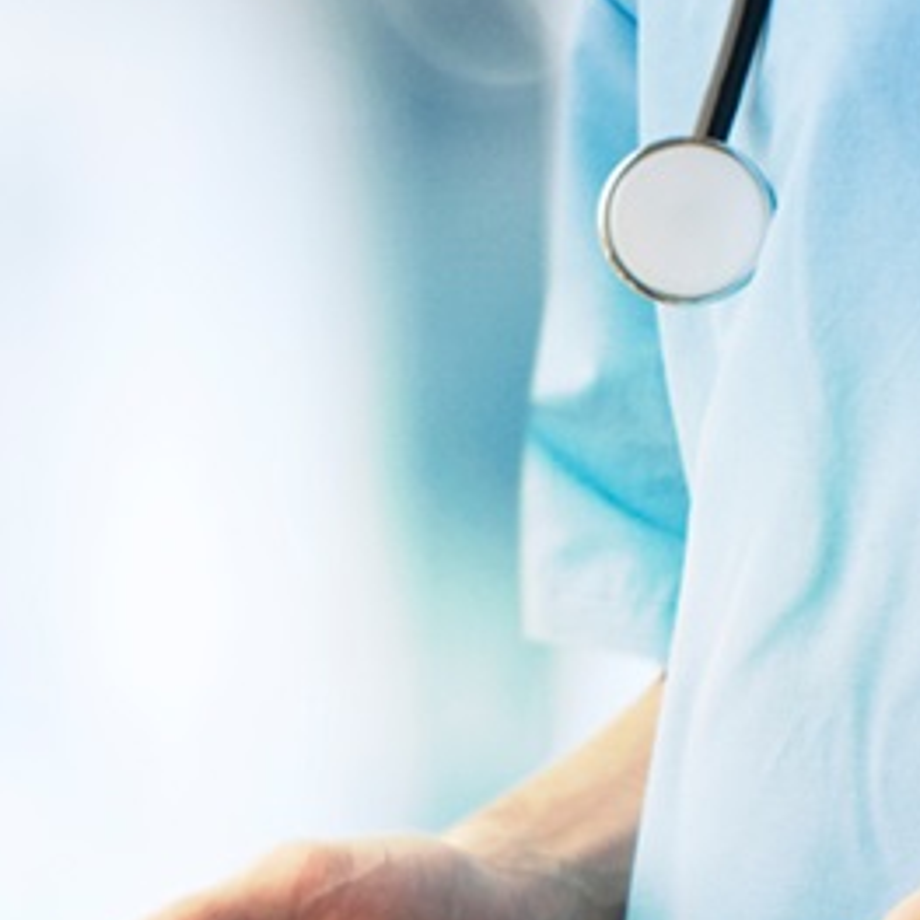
Tell me how wide the stethoscope chest piece is. Answer in meters. Tell me briefly.
Around 0.047 meters across.
Please report the distance between the lens and the stethoscope chest piece. Answer in meters. Tell me briefly.
0.942 meters from the camera.
